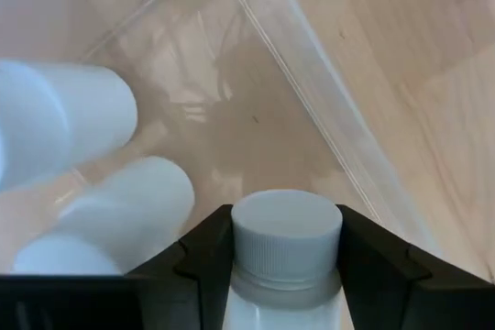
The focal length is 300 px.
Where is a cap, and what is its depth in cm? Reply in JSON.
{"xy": [286, 220], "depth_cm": 8.7}
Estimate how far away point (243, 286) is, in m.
0.088
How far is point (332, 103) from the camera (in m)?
0.139
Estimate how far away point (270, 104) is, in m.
0.141
